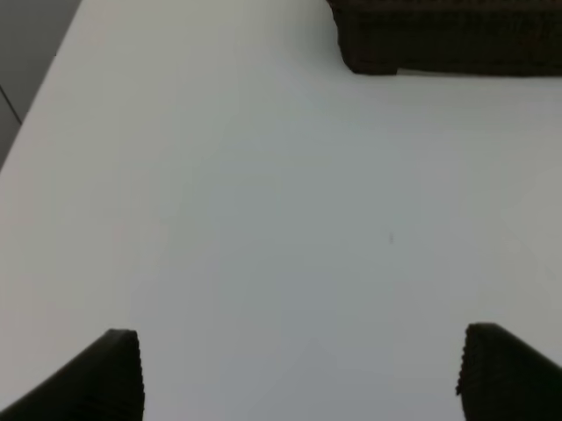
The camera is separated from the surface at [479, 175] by 40.6 centimetres.
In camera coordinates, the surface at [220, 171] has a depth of 41.7 centimetres.
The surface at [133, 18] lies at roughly 53.5 centimetres from the camera.
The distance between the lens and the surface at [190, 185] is 41.0 centimetres.
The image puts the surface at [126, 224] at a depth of 39.0 centimetres.
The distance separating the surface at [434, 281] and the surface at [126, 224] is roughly 22.0 centimetres.
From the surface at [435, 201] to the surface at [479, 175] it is 4.3 centimetres.
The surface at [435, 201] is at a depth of 39.3 centimetres.
